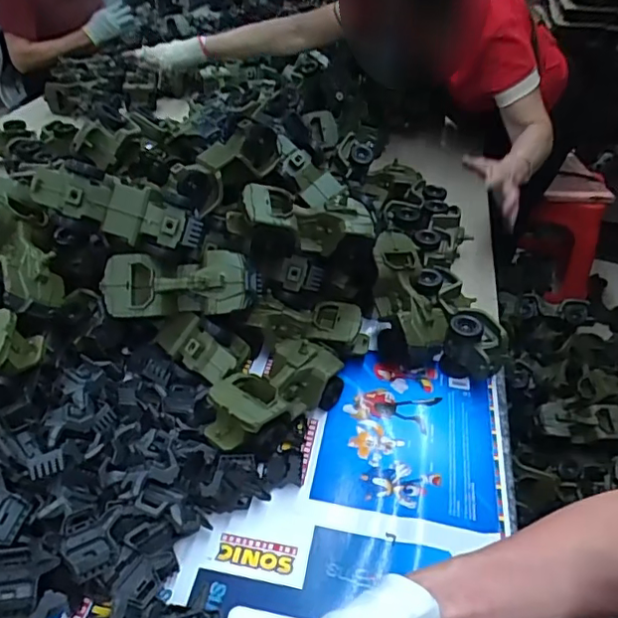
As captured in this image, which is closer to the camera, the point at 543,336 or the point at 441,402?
the point at 441,402

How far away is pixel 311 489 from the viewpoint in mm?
617

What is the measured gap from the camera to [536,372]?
1188 mm

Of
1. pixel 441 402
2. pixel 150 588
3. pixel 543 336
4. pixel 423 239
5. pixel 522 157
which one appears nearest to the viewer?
pixel 150 588

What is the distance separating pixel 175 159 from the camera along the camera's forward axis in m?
0.777

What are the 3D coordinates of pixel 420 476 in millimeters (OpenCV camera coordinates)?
(127, 190, 641)

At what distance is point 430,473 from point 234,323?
0.303 metres

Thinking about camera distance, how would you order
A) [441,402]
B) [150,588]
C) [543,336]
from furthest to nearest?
1. [543,336]
2. [441,402]
3. [150,588]

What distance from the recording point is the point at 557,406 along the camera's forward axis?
1.138m

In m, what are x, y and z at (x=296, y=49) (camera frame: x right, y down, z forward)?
(-0.030, -0.619, 1.346)

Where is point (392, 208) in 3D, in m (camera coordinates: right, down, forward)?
(0.146, -0.175, 0.983)

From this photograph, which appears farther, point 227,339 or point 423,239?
point 423,239

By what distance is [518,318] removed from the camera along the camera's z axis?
4.049 ft

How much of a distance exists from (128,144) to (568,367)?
3.392 ft

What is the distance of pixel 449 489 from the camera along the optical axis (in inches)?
24.75

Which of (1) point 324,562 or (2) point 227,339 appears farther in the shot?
(2) point 227,339

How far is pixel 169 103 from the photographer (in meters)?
1.500

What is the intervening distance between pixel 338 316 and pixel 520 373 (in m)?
0.571

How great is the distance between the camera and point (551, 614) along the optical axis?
363mm

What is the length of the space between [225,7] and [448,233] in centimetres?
160.7

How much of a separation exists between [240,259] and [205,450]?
23.2 cm

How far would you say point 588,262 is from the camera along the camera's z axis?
76.57 inches

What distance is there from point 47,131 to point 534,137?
3.116ft
